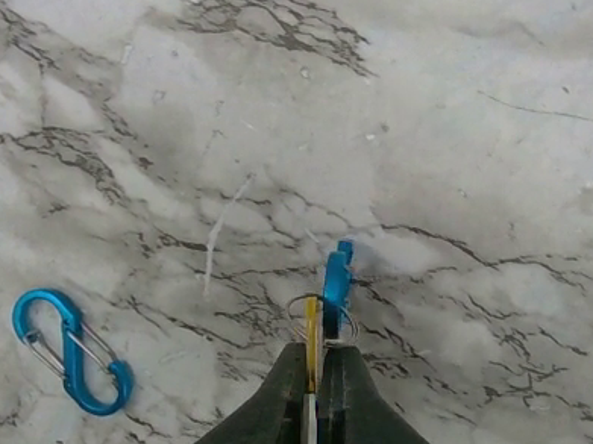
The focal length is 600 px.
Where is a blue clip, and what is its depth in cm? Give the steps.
Position in the image: (67, 368)
Endpoints: (23, 294), (121, 406)
Size in pixels = √((121 - 23)² + (406 - 294)²) = 149 px
Actual size ≈ 5.1 cm
Depth = focal length · actual size / size in pixels = 600 · 5.1 / 149 = 20.5 cm
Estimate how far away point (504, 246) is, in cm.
18.1
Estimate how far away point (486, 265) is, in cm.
18.3
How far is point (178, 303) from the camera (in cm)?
20.1
